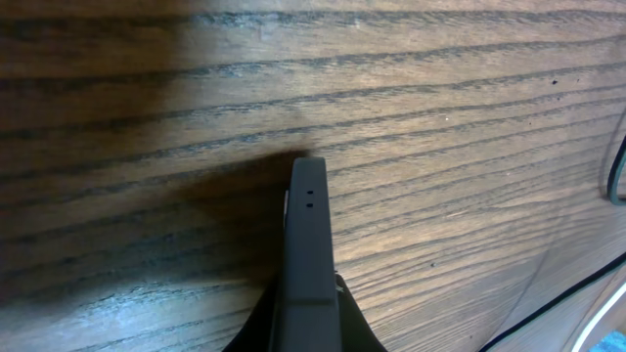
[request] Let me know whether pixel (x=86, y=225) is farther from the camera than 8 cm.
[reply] no
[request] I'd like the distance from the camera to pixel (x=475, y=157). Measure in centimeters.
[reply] 11.9 cm
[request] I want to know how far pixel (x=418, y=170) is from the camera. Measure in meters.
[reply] 0.106 m
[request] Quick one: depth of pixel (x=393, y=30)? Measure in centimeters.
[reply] 7.7 cm
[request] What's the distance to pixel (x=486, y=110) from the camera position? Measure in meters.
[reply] 0.109 m
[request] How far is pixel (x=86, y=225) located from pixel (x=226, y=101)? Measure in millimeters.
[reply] 38 mm
